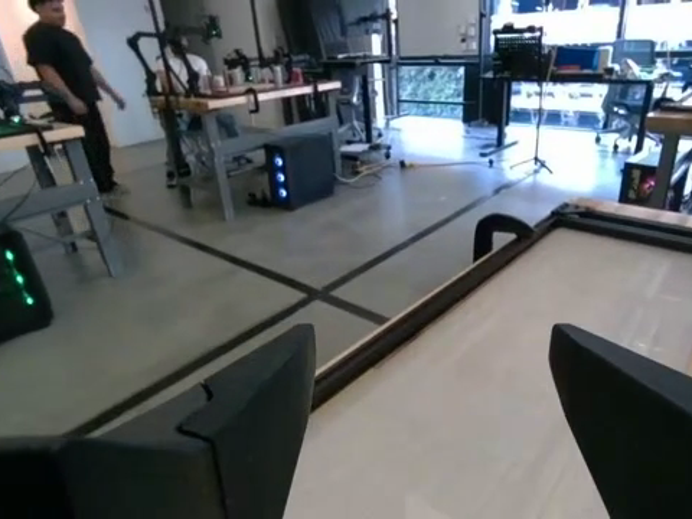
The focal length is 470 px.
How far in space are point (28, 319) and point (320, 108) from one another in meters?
2.443

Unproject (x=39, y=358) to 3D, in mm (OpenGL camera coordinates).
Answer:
(-1366, -443, -2205)

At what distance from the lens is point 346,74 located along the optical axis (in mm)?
3917

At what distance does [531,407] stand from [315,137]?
10.753 feet

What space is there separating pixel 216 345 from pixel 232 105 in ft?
4.912

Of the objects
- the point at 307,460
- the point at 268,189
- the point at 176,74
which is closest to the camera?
the point at 307,460

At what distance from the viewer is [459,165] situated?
165.78 inches

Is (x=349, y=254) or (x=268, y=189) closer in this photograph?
(x=349, y=254)

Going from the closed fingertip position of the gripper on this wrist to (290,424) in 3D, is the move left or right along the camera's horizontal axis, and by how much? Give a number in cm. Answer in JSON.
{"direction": "left", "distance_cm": 3.1}

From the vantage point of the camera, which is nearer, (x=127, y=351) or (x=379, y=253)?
(x=127, y=351)

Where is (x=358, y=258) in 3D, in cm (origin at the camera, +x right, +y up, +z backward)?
(7.5, 0.4, -268.6)

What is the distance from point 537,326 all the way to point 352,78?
3809mm

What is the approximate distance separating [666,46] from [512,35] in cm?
112.2

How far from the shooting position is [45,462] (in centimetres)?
3.8

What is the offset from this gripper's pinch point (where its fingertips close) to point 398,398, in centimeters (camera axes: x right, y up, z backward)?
(3.1, -11.4, -34.0)

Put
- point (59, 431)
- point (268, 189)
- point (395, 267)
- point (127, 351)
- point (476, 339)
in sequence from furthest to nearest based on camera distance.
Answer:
point (268, 189) → point (395, 267) → point (127, 351) → point (59, 431) → point (476, 339)

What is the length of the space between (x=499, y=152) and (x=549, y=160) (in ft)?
1.627

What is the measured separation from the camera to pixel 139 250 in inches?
126.86

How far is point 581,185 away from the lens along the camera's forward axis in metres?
3.351

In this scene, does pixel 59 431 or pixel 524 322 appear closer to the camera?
pixel 524 322

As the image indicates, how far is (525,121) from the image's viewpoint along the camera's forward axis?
14.456ft

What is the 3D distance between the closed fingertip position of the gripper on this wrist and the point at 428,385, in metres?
0.371

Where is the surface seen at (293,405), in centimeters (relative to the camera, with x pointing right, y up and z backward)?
(-1.0, -2.8, -9.0)

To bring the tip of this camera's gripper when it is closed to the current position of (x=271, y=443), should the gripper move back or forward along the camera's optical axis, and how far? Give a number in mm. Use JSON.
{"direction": "back", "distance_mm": 28}

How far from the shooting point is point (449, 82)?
459.3cm

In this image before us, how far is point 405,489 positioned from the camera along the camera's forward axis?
353mm

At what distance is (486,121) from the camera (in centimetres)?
452.8
